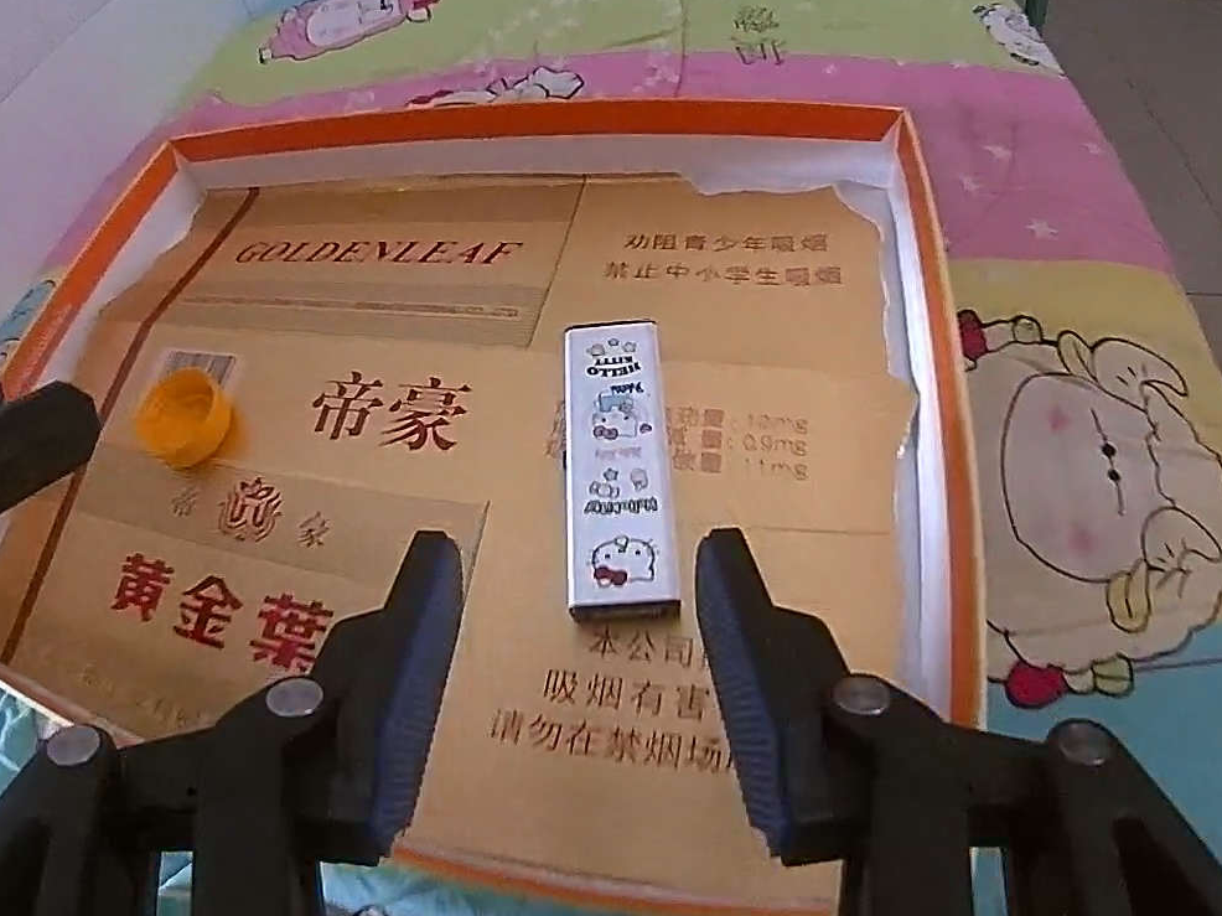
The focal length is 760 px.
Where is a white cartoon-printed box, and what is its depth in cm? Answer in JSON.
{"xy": [624, 564], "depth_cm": 16.6}
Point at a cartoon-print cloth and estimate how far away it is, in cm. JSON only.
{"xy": [1133, 570], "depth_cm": 15.2}
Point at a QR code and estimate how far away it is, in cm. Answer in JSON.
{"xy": [210, 363], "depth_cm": 23.3}
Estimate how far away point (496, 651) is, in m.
0.168
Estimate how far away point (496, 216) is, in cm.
26.9
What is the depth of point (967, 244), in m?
0.231
